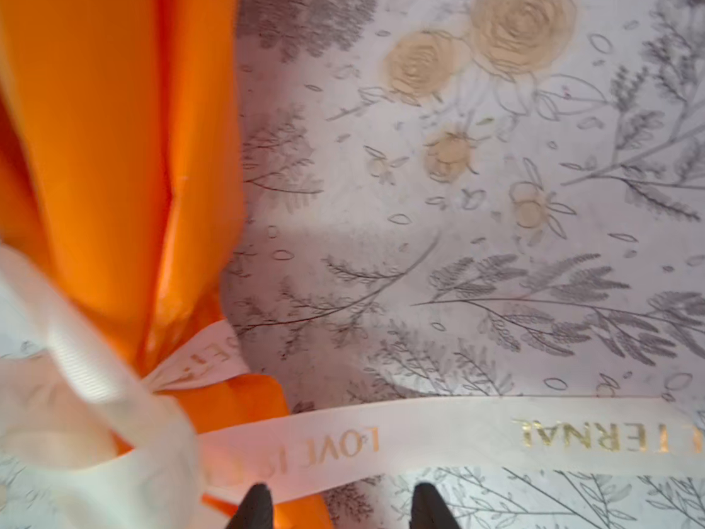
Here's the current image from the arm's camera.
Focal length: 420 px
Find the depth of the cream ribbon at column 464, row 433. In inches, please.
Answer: Around 6.7 inches.
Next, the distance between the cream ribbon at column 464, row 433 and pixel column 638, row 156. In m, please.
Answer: Approximately 0.118 metres.
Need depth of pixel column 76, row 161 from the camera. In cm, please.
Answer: It's 11.1 centimetres away.
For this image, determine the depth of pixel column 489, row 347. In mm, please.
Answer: Roughly 170 millimetres from the viewpoint.
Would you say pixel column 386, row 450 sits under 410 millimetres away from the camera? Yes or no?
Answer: Yes
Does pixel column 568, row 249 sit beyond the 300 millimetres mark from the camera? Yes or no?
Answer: No
